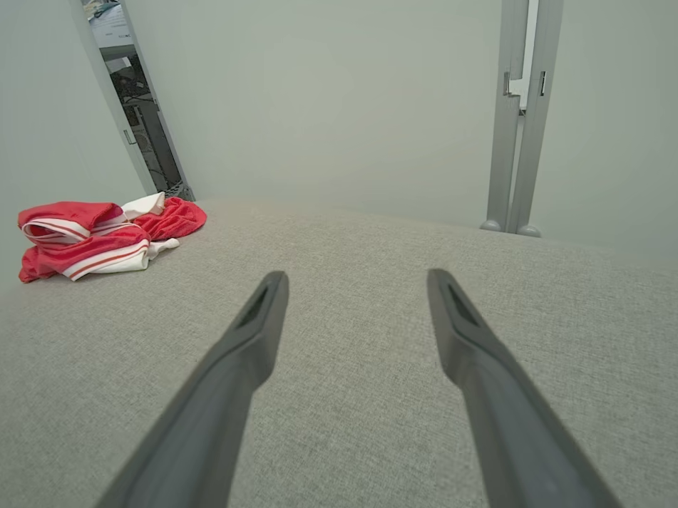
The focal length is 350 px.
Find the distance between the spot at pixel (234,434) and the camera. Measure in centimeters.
6.8 cm

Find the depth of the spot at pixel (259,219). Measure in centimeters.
50.1 cm

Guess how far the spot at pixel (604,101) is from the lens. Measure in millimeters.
494 mm

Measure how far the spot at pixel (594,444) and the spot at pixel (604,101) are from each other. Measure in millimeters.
519 mm

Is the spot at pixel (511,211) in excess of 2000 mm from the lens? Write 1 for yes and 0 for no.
0

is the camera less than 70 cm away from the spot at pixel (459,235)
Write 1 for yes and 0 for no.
1

